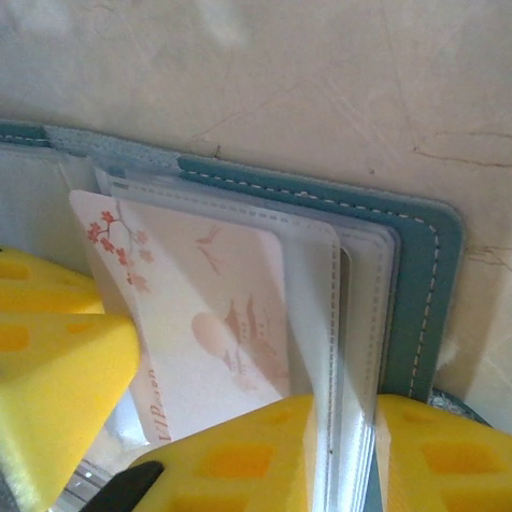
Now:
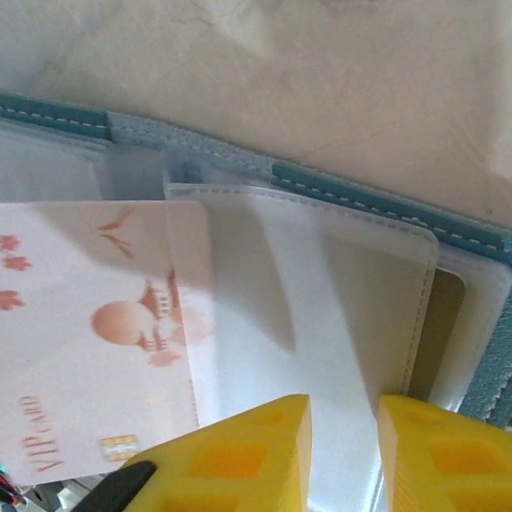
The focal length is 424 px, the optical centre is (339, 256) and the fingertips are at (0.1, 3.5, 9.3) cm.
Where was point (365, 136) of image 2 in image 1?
[254, 107]
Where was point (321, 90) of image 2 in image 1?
[212, 65]
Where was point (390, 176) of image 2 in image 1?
[281, 148]
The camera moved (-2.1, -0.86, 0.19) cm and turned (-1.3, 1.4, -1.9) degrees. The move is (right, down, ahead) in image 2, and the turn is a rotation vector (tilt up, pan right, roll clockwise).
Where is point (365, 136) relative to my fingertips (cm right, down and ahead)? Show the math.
In image 1: (254, 107)
Lens distortion: small
Without the rotation = (254, 107) rotated by (1.3, -1.4, 1.9) degrees = (248, 92)
Parallax in x = 248 − 365 = -117 px
Pixels from centre = 248 − 339 = -91 px
Depth = (focal length × move right − pixels from centre × move ahead) ÷ parallax = (424 × (-2.1) − (-91) × 0.19) ÷ (-117) = (-890.4 − (-17.29)) ÷ (-117) = -873.11 ÷ (-117) = 7.5 cm
Right of the camera = (x − centre x) × depth ÷ focal length = (365 − 339) × 7.5 ÷ 424 = 0.5 cm
Down from the camera = (y − centre y) × depth ÷ focal length = (136 − 256) × 7.5 ÷ 424 = -2.1 cm
From the fingertips = (right, down, depth) − fingertips = (0.5, -2.1, 7.5) − (0.1, 3.5, 9.3) = (0.4, -5.6, -1.8) cm
Between the fingers? no
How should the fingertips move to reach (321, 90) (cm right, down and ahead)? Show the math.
In image 1: (212, 65)
Lens distortion: small
Without the rotation = (212, 65) rotated by (1.3, -1.4, 1.9) degrees = (206, 47)
Parallax in x = 206 − 321 = -115 px
Pixels from centre = 206 − 339 = -133 px
Depth = (focal length × move right − pixels from centre × move ahead) ÷ parallax = (424 × (-2.1) − (-133) × 0.19) ÷ (-115) = (-890.4 − (-25.27)) ÷ (-115) = -865.13 ÷ (-115) = 7.5 cm
Right of the camera = (x − centre x) × depth ÷ focal length = (321 − 339) × 7.5 ÷ 424 = -0.3 cm
Down from the camera = (y − centre y) × depth ÷ focal length = (90 − 256) × 7.5 ÷ 424 = -2.9 cm
From the fingertips = (right, down, depth) − fingertips = (-0.3, -2.9, 7.5) − (0.1, 3.5, 9.3) = (-0.4, -6.4, -1.8) cm
Between the fingers? no
